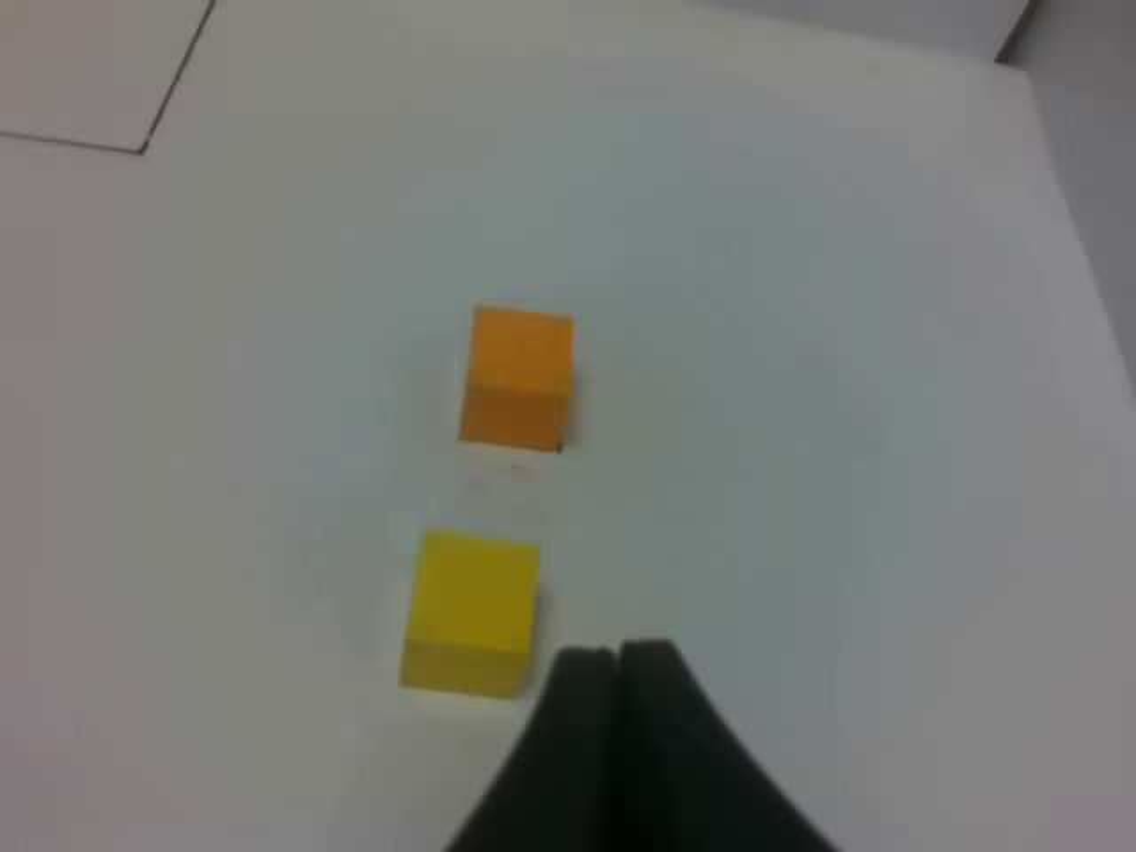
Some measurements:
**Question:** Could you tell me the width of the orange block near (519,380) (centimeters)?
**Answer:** 4.1 centimeters

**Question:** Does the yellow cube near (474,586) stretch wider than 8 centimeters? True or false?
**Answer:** false

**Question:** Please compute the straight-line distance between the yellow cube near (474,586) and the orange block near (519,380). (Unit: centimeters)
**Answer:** 9.0 centimeters

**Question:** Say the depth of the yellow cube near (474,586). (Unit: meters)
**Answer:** 0.363 meters

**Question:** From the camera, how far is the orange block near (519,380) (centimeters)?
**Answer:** 41.7 centimeters

